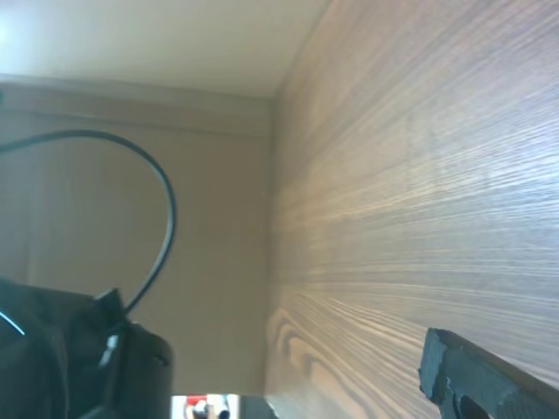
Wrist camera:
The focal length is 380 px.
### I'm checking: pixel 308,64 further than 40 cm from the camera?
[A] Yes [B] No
A

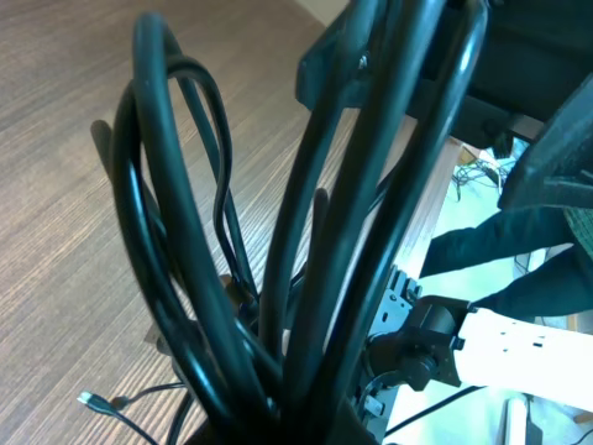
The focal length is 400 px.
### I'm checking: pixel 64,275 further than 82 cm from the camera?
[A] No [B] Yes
A

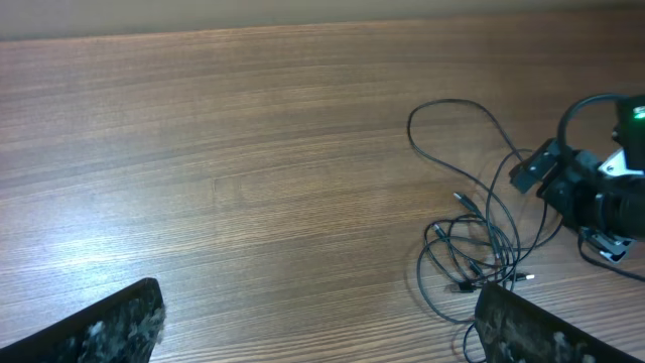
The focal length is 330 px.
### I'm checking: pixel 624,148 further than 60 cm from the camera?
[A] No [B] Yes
A

